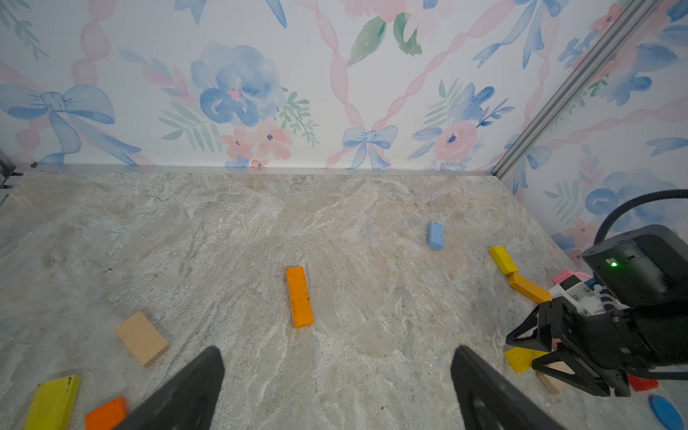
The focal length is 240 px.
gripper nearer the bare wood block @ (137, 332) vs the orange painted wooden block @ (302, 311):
The orange painted wooden block.
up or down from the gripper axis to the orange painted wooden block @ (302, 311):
Down.
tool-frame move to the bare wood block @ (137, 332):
24.3 cm left; 15.8 cm down; 13.8 cm forward.
